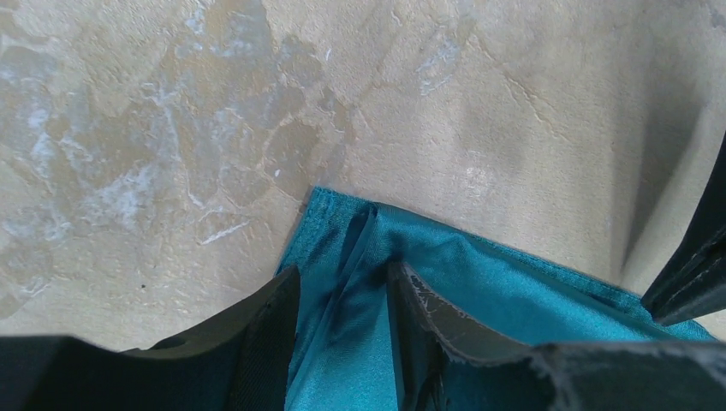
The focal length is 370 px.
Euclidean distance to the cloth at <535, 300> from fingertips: 86 mm
